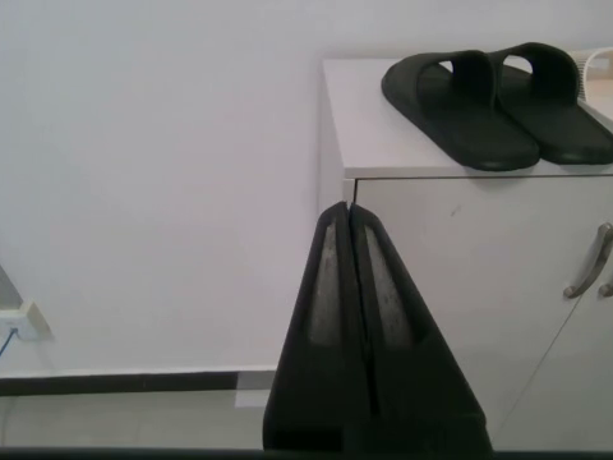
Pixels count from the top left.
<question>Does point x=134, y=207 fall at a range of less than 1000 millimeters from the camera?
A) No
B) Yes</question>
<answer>B</answer>
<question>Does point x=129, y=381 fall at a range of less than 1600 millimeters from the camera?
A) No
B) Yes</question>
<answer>B</answer>
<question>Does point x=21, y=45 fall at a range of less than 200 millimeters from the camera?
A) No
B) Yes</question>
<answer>A</answer>
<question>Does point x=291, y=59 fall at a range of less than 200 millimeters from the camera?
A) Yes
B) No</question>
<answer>B</answer>
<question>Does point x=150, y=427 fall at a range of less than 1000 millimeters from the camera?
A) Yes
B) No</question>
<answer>A</answer>
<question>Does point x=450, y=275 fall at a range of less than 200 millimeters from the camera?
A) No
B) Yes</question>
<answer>A</answer>
